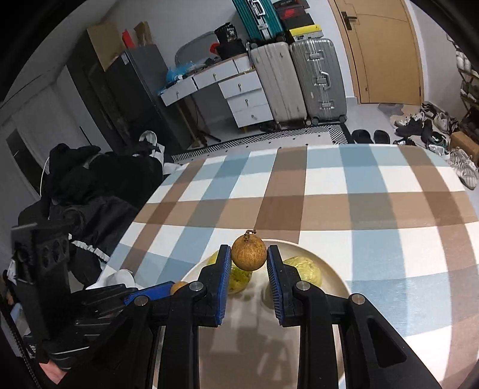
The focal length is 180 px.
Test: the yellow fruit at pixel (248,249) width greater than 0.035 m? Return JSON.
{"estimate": false}

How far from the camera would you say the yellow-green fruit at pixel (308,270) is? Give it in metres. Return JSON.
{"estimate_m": 0.139}

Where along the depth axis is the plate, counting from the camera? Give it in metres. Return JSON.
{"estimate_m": 0.138}

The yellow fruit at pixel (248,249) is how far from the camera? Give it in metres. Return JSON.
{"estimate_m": 0.115}

